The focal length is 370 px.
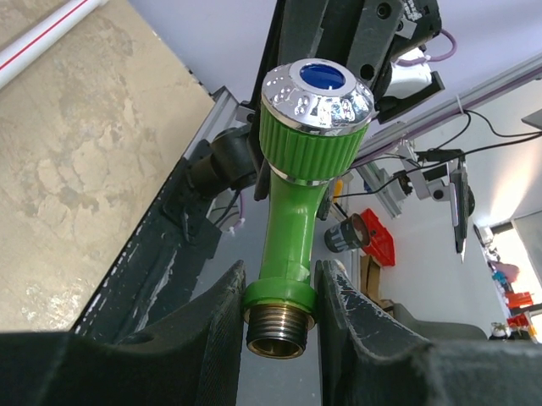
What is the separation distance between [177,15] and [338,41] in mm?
648

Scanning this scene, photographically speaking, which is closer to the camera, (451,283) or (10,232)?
(10,232)

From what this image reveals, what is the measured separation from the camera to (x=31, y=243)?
1.321ft

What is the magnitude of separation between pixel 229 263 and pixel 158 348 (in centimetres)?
55.8

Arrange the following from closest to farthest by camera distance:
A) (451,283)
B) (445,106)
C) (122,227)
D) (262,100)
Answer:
(262,100) < (122,227) < (445,106) < (451,283)

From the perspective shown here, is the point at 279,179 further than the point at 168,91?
No

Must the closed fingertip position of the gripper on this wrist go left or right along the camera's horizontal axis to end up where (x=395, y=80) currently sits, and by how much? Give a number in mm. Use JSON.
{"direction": "right", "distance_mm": 147}

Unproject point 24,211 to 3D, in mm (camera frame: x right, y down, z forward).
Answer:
(-259, 10, 409)

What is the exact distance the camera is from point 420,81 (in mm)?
477

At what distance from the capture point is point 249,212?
2.330 ft

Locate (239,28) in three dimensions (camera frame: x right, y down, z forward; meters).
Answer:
(-0.061, -0.346, 0.731)

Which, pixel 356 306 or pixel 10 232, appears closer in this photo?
pixel 356 306

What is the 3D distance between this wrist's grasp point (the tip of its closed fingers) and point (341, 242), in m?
0.793

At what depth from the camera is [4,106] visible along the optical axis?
439mm

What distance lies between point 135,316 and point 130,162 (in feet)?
0.722

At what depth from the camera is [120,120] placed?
56.3cm

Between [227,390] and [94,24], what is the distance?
65.4cm

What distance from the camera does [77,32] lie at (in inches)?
22.24

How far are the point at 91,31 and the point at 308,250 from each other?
23.93 inches

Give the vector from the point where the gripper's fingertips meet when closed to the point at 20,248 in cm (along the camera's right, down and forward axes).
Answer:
(-26.0, 2.0, 24.5)

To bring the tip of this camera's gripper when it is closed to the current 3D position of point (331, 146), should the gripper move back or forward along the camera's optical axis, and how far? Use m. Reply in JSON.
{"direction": "back", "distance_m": 0.031}

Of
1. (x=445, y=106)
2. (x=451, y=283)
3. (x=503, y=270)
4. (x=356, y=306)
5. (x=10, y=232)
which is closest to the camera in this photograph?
(x=356, y=306)

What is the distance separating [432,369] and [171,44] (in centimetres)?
84.6

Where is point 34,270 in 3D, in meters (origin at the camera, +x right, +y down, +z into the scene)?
(-0.240, 0.069, 0.394)

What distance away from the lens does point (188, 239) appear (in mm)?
561

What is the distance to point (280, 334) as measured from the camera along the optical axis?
0.382 feet

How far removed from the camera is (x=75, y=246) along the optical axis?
17.22 inches
